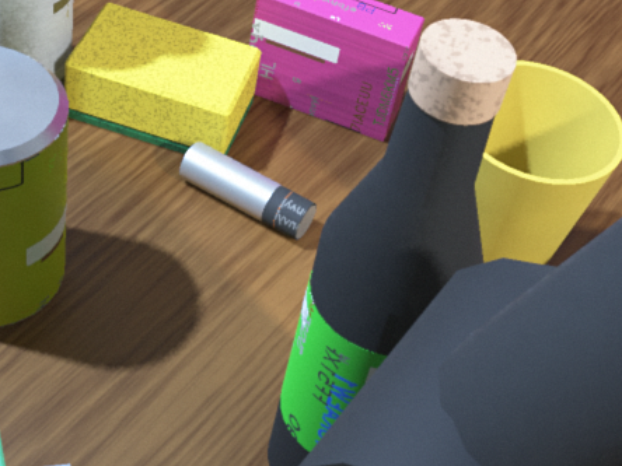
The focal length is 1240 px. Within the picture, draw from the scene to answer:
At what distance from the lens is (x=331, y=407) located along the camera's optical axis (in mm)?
472

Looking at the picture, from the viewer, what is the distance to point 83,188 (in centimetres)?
63.0

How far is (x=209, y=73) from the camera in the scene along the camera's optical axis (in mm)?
647

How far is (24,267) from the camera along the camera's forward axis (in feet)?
1.763

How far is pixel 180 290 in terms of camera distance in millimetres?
595

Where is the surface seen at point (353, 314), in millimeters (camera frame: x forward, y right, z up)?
(432, 15, -28)

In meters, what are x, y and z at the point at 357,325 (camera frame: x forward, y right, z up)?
(0.434, 0.016, -0.032)

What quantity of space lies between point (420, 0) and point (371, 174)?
1.275ft

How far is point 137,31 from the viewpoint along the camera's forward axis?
660 mm

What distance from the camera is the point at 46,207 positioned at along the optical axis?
523mm

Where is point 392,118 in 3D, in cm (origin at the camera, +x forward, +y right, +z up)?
(69.3, 4.6, 6.4)

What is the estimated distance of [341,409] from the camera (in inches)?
18.48

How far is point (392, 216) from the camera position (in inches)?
16.16
